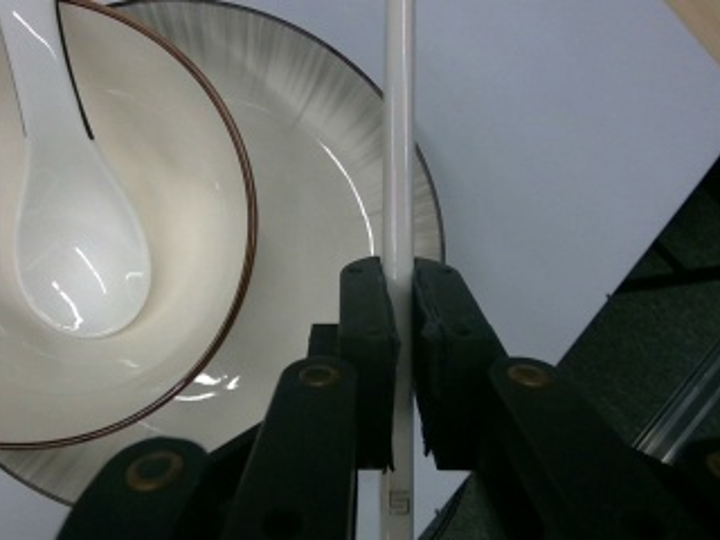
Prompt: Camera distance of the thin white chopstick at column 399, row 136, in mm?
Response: 107

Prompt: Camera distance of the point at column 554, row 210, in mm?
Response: 219

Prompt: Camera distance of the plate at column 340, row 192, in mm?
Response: 195

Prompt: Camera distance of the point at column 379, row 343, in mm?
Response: 77

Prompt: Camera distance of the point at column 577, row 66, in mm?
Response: 221

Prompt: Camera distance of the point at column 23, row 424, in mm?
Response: 129

